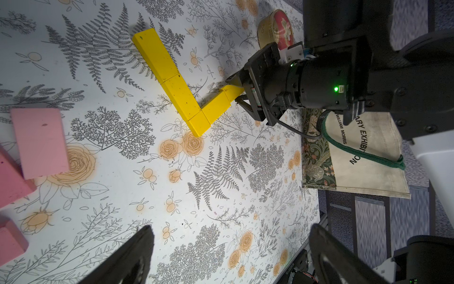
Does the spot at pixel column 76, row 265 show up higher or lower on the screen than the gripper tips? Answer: Lower
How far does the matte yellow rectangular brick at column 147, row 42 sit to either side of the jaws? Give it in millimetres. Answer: 106 mm to the left
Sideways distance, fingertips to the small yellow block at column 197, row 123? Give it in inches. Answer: 2.0 in to the left
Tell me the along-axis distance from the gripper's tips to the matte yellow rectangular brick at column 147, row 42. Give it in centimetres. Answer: 17.8 cm
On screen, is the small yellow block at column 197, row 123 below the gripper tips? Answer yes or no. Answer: No
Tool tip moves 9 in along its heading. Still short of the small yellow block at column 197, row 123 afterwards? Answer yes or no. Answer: No
